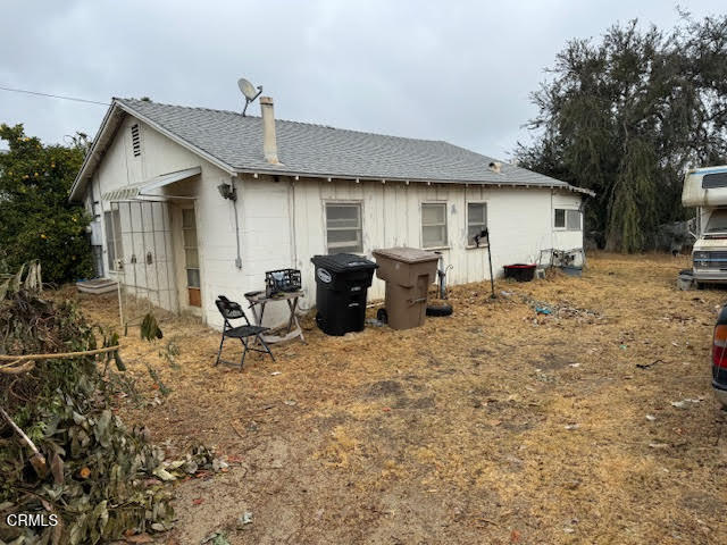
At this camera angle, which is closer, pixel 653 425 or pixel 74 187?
pixel 653 425

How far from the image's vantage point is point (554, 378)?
5.10 meters

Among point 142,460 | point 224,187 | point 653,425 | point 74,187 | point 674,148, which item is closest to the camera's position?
point 142,460

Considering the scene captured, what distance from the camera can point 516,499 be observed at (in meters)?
2.83

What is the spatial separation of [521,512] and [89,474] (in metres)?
2.61

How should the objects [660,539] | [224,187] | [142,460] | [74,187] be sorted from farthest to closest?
[74,187] → [224,187] → [142,460] → [660,539]

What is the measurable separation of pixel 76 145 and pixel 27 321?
13.8m

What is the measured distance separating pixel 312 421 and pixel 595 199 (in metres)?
20.5

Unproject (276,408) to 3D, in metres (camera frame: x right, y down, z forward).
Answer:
(-0.91, 1.42, 4.48)

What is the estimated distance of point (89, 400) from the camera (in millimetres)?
2938

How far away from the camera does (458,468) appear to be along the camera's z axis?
322cm

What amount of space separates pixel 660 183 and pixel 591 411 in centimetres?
1850

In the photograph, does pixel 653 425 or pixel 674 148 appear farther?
pixel 674 148

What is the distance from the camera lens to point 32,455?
226 centimetres

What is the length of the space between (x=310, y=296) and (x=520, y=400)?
15.4 ft

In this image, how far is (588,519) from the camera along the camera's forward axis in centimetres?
258

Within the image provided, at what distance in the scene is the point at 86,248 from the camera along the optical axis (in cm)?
1286

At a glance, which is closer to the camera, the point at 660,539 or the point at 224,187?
the point at 660,539

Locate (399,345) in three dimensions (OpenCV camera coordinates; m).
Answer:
(0.55, 1.13, 6.59)

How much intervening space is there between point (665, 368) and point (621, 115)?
18070mm

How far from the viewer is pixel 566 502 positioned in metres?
2.76

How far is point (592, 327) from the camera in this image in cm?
742

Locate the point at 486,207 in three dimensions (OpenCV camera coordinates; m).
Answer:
(3.36, -1.78, 11.69)
